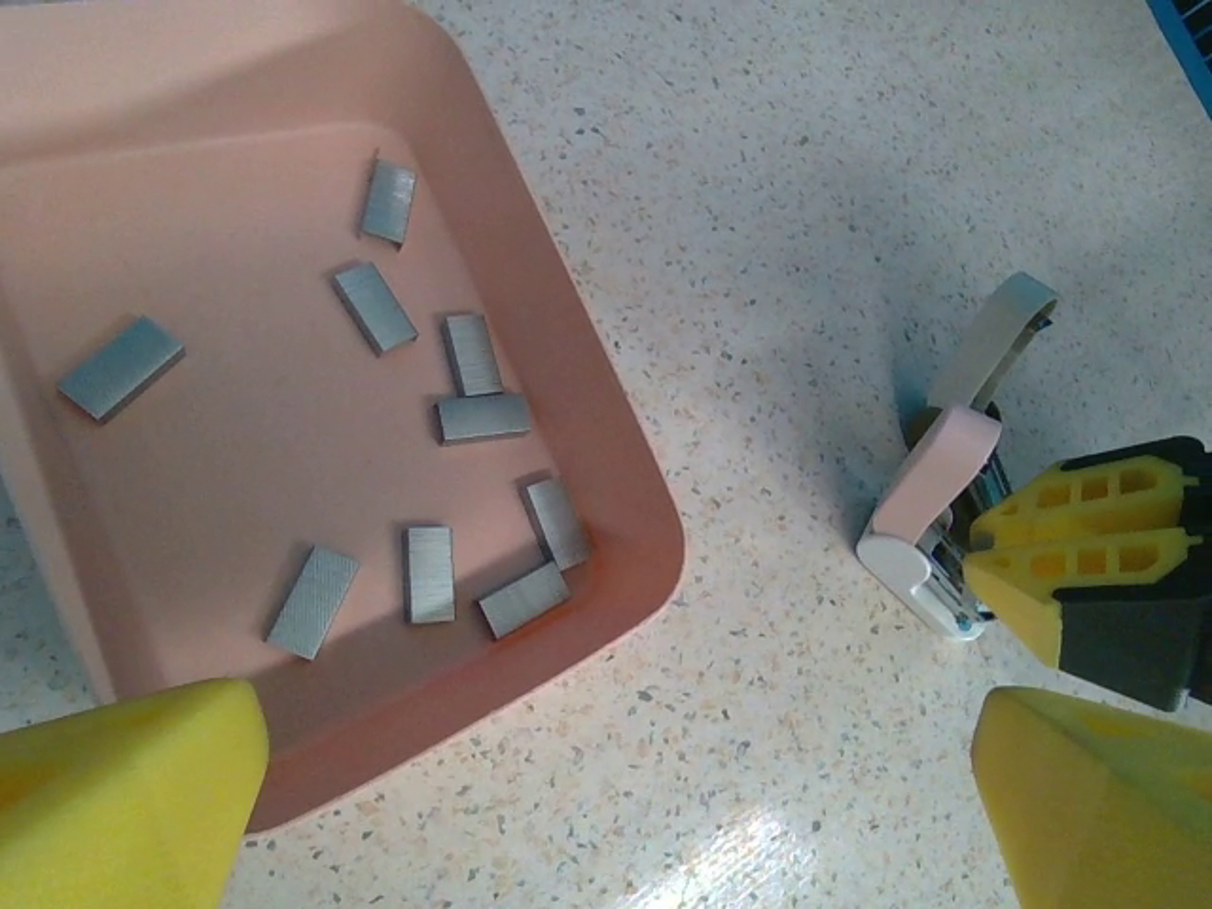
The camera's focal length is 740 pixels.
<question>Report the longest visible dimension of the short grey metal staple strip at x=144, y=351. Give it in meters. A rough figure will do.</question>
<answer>about 0.03 m</answer>
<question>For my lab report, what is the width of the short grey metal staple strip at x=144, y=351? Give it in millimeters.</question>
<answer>about 14 mm</answer>
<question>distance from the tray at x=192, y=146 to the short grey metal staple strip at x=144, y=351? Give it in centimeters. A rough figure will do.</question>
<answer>about 6 cm</answer>
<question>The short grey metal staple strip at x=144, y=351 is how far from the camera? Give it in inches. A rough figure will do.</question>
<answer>about 7 in</answer>
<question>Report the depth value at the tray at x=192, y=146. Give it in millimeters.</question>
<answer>about 205 mm</answer>
